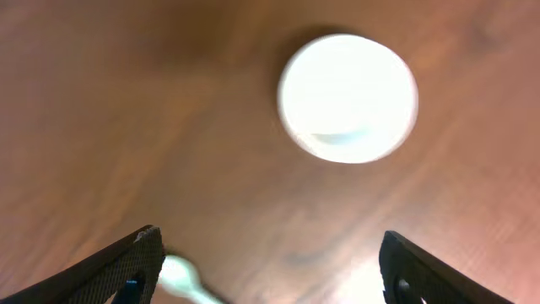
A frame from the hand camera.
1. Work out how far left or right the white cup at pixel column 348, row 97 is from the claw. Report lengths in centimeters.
The side-to-side move that centers the gripper on the white cup at pixel column 348, row 97 is 8.7 cm to the right.
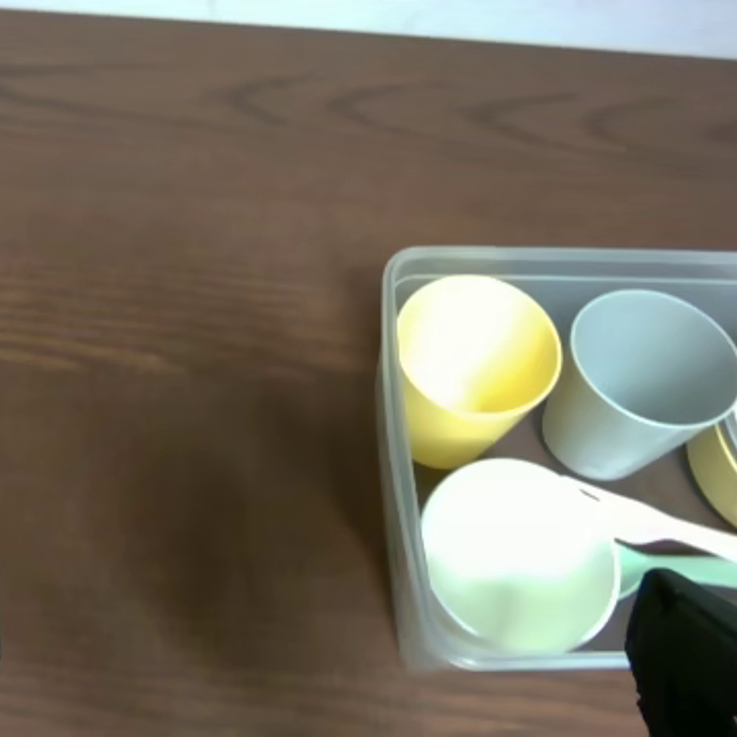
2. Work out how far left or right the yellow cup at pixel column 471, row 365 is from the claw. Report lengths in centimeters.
The side-to-side move that centers the gripper on the yellow cup at pixel column 471, row 365 is 9.1 cm to the right.
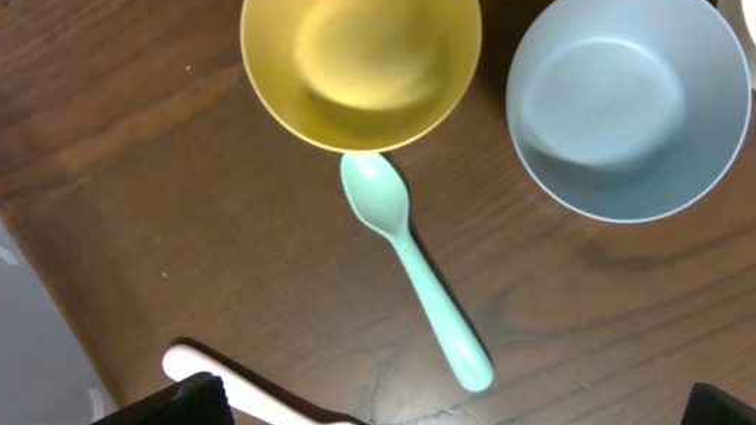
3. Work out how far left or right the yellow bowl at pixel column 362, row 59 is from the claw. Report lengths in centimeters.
The side-to-side move that centers the gripper on the yellow bowl at pixel column 362, row 59 is 5.2 cm to the left.
